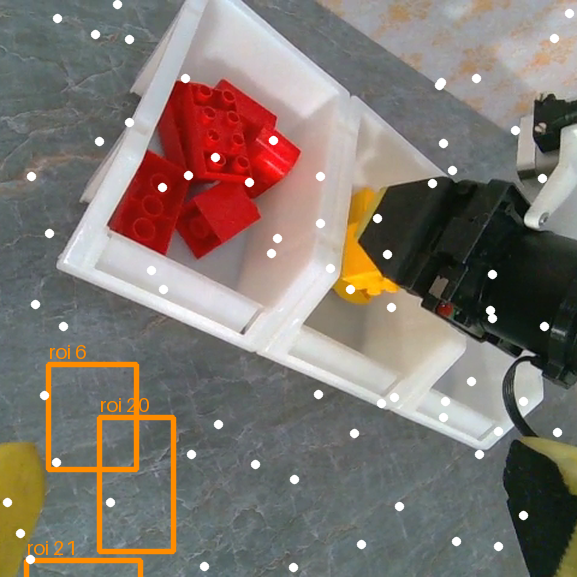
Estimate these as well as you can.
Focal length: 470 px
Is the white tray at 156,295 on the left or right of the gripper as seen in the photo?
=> Left.
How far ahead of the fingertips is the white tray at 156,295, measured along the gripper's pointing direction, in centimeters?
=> 14.9 cm.
